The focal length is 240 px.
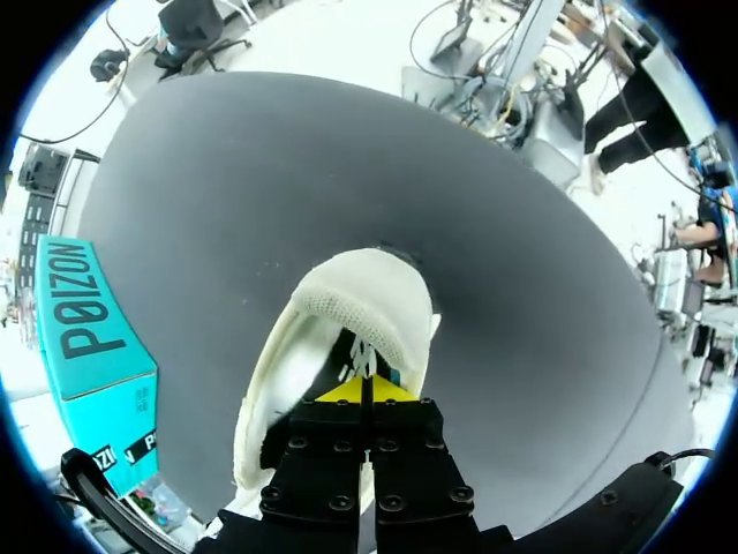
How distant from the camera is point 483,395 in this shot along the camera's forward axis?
171 mm

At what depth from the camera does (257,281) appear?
7.49 inches

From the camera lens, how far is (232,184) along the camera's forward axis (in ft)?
0.643

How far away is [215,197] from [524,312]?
30.3cm

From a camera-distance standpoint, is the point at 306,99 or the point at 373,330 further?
the point at 306,99

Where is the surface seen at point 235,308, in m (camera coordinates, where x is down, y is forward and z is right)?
(0.022, 0.192, -0.120)

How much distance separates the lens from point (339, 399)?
0.305 ft

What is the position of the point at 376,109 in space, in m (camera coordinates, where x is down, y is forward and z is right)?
(-0.162, 0.184, 0.005)

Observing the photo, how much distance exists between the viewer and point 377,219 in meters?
0.182

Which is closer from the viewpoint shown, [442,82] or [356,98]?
[356,98]

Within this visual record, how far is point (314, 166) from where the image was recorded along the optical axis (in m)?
0.188

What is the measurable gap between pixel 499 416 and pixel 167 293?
1.170ft

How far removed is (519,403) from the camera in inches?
6.58

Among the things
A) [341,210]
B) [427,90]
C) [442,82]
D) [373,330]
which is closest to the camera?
[373,330]

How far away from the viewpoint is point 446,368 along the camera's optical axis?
0.572ft

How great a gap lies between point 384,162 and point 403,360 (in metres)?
0.155

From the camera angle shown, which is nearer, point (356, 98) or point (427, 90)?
point (356, 98)

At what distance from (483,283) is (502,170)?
102mm

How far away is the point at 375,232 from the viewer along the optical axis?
0.596ft

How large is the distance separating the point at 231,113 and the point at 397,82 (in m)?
1.125

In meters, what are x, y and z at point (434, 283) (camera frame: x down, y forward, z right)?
(-0.001, 0.177, 0.047)

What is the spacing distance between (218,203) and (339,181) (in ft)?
0.411

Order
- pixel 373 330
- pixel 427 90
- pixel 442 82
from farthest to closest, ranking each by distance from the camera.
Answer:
pixel 427 90 > pixel 442 82 > pixel 373 330
